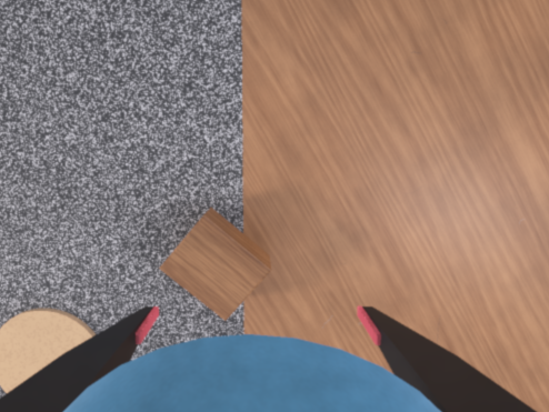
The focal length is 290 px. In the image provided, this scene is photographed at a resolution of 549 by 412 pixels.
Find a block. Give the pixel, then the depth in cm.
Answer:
(218, 264), 18.3 cm

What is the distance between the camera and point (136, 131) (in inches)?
7.72

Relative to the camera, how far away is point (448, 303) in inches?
9.15

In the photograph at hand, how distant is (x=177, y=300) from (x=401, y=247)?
0.173m

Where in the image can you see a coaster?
[33,343]

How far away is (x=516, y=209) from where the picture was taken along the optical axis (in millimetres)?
224

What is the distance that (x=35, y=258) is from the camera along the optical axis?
20.5cm

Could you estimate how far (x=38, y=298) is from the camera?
0.210 metres

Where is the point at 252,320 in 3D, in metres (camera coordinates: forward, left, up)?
(0.225, 0.018, -0.088)

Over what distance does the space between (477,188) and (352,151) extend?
0.303 ft

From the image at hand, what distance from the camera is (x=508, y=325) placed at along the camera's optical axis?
0.239 meters

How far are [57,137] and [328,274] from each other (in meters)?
0.220

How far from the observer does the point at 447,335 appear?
0.777 ft

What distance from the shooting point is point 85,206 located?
20.2 cm

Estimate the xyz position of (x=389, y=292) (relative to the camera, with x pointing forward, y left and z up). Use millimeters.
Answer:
(228, -85, -65)
